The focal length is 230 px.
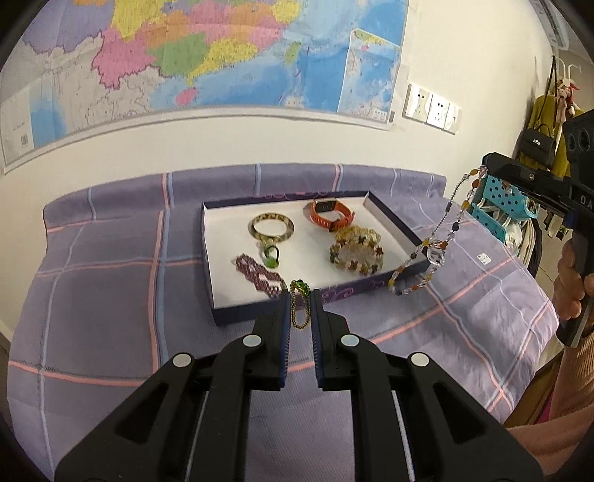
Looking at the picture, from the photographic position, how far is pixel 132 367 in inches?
5.58

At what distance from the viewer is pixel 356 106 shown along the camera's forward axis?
0.395 metres

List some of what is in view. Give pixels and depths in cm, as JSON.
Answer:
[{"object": "small white printed label", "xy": [482, 257], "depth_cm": 35.5}]

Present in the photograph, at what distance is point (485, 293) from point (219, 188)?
1.625 ft

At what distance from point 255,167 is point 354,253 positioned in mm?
237

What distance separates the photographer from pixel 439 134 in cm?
50.8

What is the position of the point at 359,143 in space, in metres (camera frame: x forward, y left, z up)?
(0.455, -0.134, 0.211)

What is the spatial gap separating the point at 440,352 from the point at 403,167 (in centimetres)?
48.2

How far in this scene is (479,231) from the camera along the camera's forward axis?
43.4cm

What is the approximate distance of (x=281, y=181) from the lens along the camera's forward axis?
1.383ft

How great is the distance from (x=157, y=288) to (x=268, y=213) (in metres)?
0.192

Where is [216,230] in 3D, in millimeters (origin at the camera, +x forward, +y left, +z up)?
(307, 115, 12)

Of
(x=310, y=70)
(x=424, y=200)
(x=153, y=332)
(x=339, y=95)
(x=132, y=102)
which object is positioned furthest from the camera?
(x=424, y=200)

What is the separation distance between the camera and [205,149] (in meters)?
0.356

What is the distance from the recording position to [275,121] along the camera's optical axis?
36.9 centimetres

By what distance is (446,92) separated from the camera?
42.1cm

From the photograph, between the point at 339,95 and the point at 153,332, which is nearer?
the point at 153,332

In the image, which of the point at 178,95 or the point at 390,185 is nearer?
the point at 178,95
